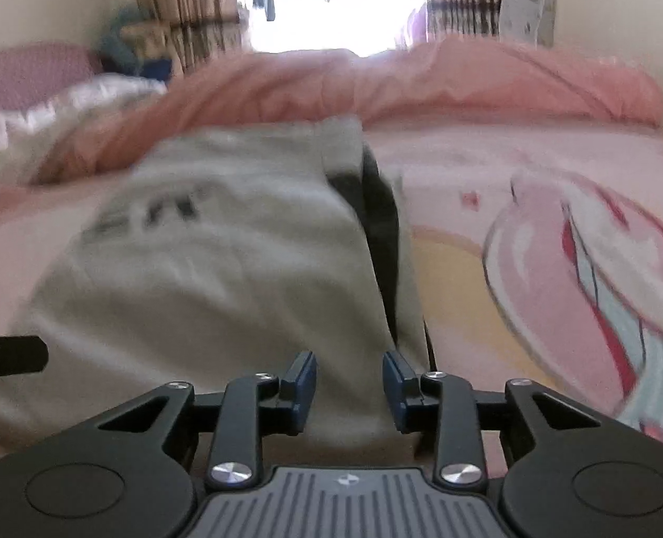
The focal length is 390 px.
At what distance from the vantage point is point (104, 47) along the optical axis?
1.86m

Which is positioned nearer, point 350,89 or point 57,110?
point 350,89

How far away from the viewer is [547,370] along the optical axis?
192 mm

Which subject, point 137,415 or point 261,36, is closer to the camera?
point 137,415

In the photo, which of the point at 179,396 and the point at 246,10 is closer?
the point at 179,396

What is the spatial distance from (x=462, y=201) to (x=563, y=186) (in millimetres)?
131

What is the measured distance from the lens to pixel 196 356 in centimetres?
18.7

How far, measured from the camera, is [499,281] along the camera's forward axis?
0.860 feet

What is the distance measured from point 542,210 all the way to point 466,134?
26.3cm

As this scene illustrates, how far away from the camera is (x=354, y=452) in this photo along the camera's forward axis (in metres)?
0.15

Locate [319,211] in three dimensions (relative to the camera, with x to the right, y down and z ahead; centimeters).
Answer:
(-0.8, -3.8, 25.8)

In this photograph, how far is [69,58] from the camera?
4.814 ft

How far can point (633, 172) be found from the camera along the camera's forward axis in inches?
15.40

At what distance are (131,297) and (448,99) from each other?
0.68 metres

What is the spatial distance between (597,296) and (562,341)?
6.0cm

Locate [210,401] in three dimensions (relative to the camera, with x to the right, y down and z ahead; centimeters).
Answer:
(-2.9, 3.2, 8.7)

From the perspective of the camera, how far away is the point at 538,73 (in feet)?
2.19

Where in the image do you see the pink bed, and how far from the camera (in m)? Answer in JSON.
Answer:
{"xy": [581, 167], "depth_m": 0.413}
